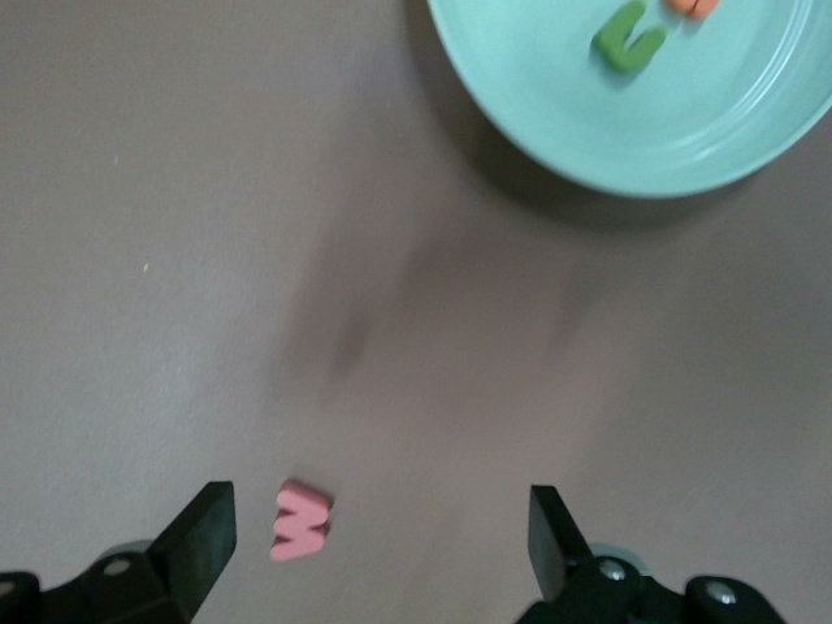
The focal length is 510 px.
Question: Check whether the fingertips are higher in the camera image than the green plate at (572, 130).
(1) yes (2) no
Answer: 2

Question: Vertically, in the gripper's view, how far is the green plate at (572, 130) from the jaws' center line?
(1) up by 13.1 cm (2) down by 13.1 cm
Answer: 1

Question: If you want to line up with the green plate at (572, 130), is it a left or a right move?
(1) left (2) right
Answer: 2

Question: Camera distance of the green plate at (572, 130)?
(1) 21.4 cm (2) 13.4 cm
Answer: 1

